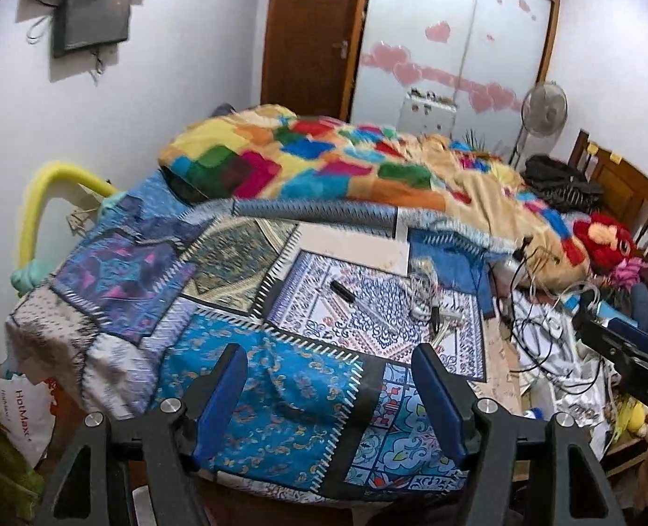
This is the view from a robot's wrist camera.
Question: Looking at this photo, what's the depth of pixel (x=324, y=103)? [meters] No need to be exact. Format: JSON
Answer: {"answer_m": 2.47}

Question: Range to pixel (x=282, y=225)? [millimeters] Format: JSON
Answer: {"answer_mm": 545}

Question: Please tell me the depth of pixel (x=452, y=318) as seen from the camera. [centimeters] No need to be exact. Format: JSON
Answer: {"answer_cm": 40}

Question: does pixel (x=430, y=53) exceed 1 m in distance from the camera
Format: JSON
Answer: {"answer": true}

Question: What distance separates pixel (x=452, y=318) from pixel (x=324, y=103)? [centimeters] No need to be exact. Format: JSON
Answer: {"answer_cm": 263}

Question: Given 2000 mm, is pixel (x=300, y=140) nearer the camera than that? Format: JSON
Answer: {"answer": true}

